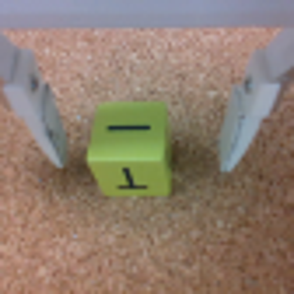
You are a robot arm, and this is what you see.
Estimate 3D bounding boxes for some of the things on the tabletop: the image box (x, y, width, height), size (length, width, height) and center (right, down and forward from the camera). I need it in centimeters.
green cube: [88, 102, 84, 94]; [3.5, 3.4, 3.7]; [-0.5, 0.2, 18.2] cm

